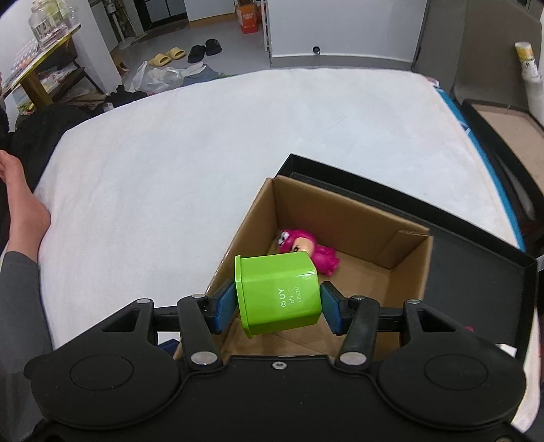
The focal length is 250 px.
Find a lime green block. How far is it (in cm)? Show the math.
Position in the image: (276, 287)
Opposite edges: (237, 297), (318, 285)
Size in the image = sqrt((318 - 237)**2 + (297 - 285)**2) = 82 px
Real size ~ 4.3 cm
Depth = focal length * real size / size in the image = 250 * 4.3 / 82 = 13.1 cm
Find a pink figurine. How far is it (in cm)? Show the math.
Position in the image: (325, 261)
Opposite edges: (281, 234), (337, 265)
Size in the image = sqrt((337 - 281)**2 + (265 - 234)**2) = 64 px
Real size ~ 6.5 cm
Depth = focal length * real size / size in the image = 250 * 6.5 / 64 = 25.4 cm
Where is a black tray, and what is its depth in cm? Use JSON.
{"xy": [482, 281], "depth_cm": 25.2}
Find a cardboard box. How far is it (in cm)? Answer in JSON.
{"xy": [382, 251], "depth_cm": 23.8}
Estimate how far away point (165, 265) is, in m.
0.30
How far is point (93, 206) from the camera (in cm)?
36.2
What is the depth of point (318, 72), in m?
0.48
